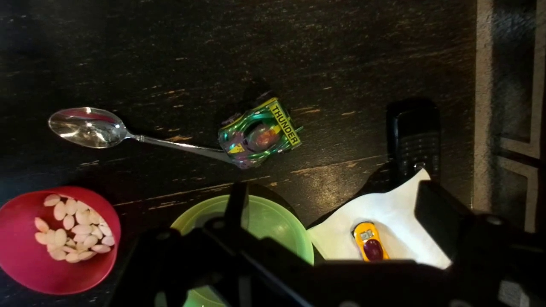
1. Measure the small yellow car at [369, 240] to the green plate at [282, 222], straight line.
10.9 cm
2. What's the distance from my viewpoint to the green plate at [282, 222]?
38.1 cm
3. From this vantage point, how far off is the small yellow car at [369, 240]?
38.2 cm
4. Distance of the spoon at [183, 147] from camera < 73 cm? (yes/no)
Yes
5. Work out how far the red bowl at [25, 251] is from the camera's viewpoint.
34.5 cm
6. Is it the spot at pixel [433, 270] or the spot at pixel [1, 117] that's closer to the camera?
The spot at pixel [433, 270]
